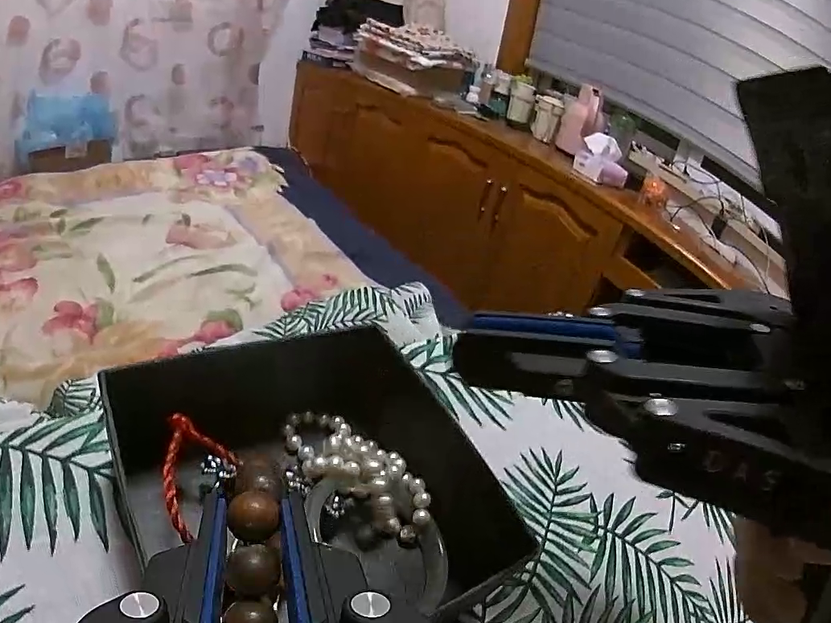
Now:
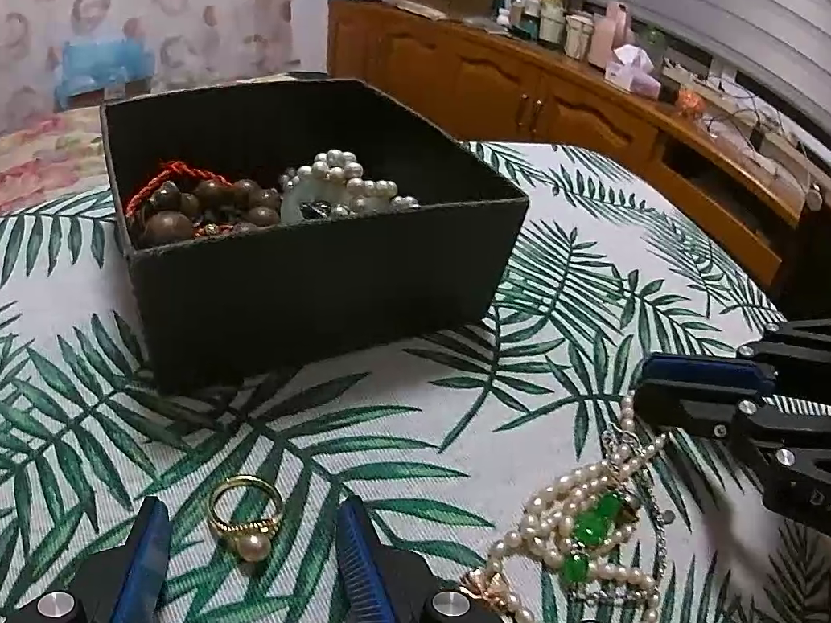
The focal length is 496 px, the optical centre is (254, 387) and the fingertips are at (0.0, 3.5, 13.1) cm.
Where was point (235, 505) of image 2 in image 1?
out of view
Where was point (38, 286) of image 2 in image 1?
[44, 567]
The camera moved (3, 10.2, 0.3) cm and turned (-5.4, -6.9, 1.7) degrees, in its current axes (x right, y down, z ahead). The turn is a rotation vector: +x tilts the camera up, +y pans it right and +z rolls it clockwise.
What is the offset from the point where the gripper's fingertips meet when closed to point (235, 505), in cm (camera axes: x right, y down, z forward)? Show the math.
Match in image 1: out of view, so can't triangulate
Depth by eye ≈ 13.3 cm
Right of the camera = (x - centre x) · depth / focal length = (235 - 254) · 13.3 / 496 = -0.5 cm
Down from the camera = (y - centre y) · depth / focal length = (505 - 387) · 13.3 / 496 = 3.2 cm
Offset = (right, down, depth) - fingertips = (-0.5, 3.2, 13.3) - (0.0, 3.5, 13.1) = (-0.5, -0.3, 0.2) cm
Between the fingers? yes
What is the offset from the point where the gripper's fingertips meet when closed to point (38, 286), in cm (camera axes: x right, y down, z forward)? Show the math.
Match in image 1: (44, 567)
Lens distortion: too large to triangulate
Depth by eye ≈ 19.5 cm
Right of the camera ≈ -9.3 cm
Down from the camera ≈ -4.3 cm
Offset = (right, down, depth) - fingertips = (-9.3, -4.3, 19.5) - (0.0, 3.5, 13.1) = (-9.3, -7.8, 6.4) cm
Between the fingers? no
